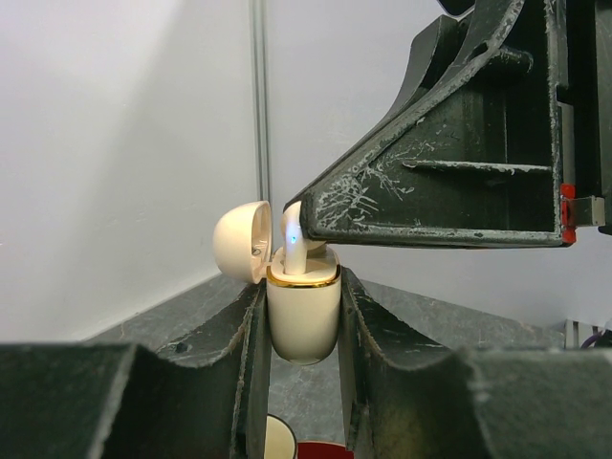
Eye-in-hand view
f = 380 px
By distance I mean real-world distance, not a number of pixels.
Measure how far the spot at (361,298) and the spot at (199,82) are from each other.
approximately 80.2 cm
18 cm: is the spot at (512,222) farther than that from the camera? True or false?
false
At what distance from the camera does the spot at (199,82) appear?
approximately 79.4 cm
